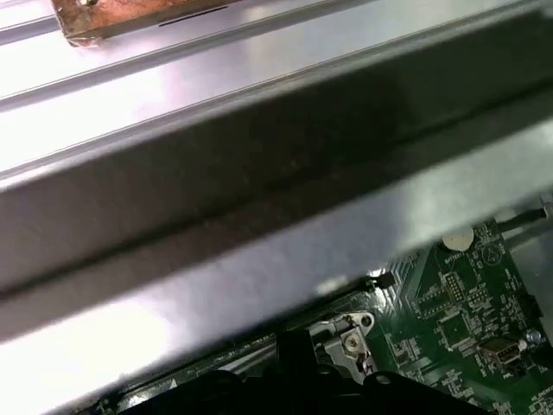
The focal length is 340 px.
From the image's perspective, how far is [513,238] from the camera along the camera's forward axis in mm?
215

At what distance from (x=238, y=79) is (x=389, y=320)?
0.544ft

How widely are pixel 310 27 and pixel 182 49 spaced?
8.3 centimetres

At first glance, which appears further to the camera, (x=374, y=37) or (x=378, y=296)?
(x=374, y=37)

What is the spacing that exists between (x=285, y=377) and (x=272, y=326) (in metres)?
0.07

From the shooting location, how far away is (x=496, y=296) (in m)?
0.19

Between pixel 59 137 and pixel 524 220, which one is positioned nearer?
pixel 59 137

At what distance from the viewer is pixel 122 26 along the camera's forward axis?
199 millimetres

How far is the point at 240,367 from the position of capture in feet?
0.56

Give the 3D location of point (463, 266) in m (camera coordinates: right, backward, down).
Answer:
(0.107, -0.192, 0.031)

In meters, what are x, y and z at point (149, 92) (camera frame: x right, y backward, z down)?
(-0.074, -0.203, -0.071)

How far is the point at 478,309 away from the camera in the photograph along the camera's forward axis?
19.0 cm

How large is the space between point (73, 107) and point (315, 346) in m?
0.19

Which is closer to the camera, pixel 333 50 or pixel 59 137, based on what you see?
pixel 59 137

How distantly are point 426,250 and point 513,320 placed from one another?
65 millimetres

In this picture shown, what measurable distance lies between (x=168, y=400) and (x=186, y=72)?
18.0cm

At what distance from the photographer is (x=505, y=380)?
18.8 centimetres

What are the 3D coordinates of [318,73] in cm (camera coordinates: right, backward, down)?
(2.8, -21.7, -8.7)

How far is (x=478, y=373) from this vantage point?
18.6 cm

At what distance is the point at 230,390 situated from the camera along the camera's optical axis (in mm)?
99

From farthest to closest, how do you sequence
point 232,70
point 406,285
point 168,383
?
point 232,70, point 406,285, point 168,383

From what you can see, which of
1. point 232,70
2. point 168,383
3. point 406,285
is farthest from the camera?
point 232,70

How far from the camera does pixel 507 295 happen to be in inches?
7.63
